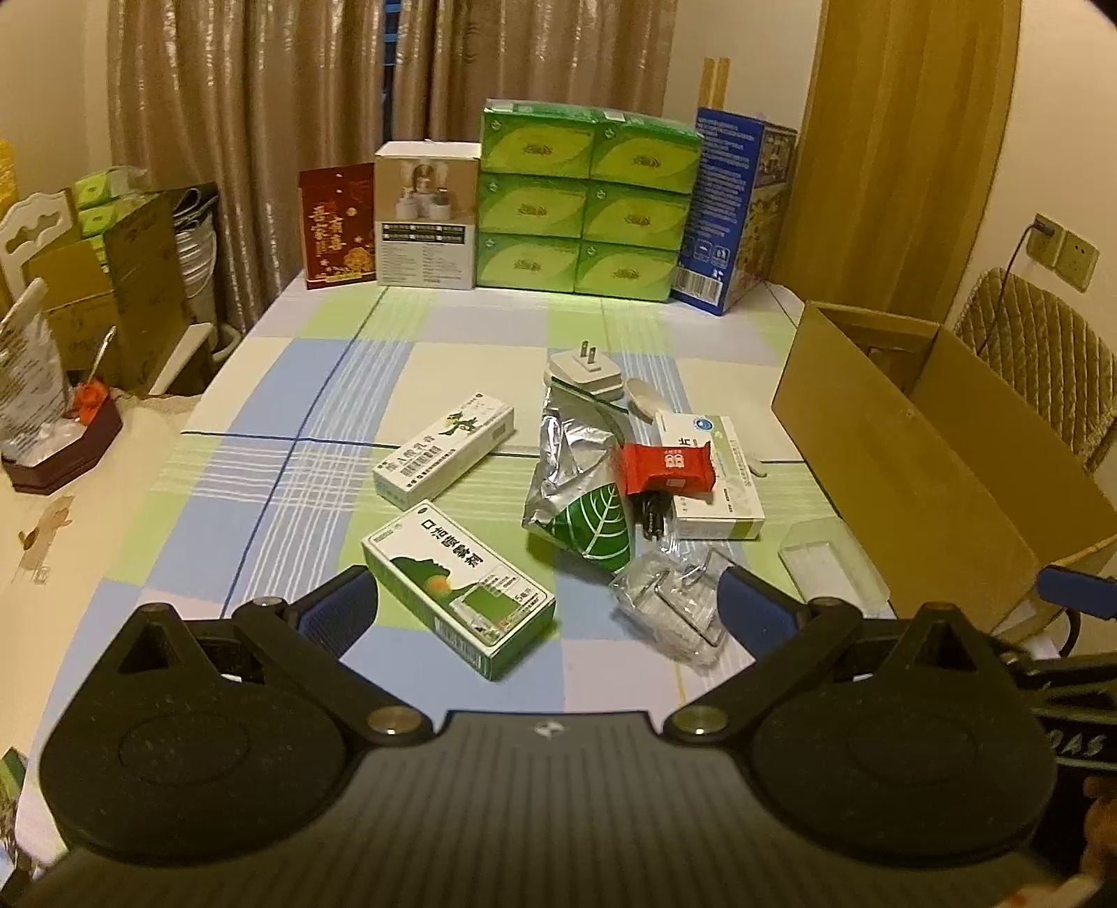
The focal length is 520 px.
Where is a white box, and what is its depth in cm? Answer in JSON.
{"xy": [432, 462], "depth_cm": 38.0}
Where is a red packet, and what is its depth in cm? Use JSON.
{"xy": [681, 471], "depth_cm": 36.8}
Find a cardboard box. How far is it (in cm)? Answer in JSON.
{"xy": [742, 187], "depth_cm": 57.5}
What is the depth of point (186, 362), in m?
1.10
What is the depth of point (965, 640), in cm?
6.4
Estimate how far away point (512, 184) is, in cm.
58.2
